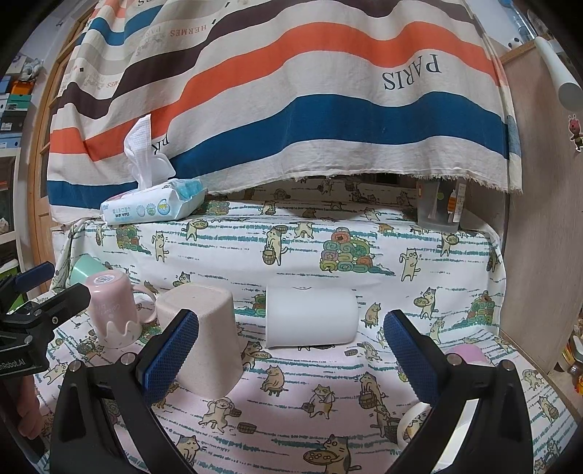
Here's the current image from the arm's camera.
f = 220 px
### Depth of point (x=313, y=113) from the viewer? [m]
about 0.249 metres

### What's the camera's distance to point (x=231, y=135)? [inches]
about 13.3 inches

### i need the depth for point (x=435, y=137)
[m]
about 0.217 metres

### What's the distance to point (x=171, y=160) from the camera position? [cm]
about 39.4 centimetres

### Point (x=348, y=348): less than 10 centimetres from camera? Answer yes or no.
no

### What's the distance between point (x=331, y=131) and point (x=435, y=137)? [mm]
about 139 millimetres

